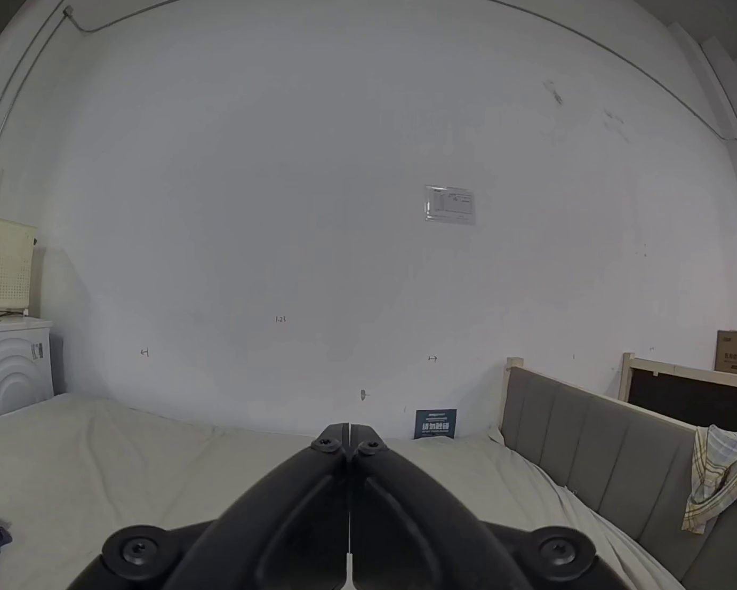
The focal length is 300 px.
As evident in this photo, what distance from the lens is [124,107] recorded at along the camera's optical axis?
3.652ft

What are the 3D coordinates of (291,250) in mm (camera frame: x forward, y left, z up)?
(1167, 302, 177)

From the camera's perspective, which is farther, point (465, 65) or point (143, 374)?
point (465, 65)

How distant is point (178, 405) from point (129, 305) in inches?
20.03

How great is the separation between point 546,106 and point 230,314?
1940 mm

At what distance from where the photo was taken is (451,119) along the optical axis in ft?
4.09

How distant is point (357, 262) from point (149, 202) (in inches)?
40.11

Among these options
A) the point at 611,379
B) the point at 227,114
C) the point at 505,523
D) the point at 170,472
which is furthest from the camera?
the point at 611,379

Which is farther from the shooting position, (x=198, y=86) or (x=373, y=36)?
(x=373, y=36)

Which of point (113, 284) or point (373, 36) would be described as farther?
point (373, 36)

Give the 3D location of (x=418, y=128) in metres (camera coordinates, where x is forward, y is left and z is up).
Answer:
(1.230, -0.236, 0.751)

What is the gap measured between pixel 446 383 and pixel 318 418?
1.768 feet

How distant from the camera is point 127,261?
110.4cm

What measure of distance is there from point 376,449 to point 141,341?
1.44 m

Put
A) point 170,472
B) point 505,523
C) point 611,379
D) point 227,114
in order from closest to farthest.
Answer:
point 505,523 < point 170,472 < point 227,114 < point 611,379

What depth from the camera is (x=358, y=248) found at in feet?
3.90

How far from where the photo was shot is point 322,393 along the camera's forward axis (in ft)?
3.76

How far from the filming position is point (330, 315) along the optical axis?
116.7cm

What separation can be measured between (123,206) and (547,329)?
6.881ft

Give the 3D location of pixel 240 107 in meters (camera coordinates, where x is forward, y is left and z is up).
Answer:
(1.168, 0.587, 0.889)

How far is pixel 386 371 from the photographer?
3.845 feet

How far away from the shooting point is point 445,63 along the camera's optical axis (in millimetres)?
1257

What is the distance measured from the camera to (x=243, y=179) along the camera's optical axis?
116.2 cm
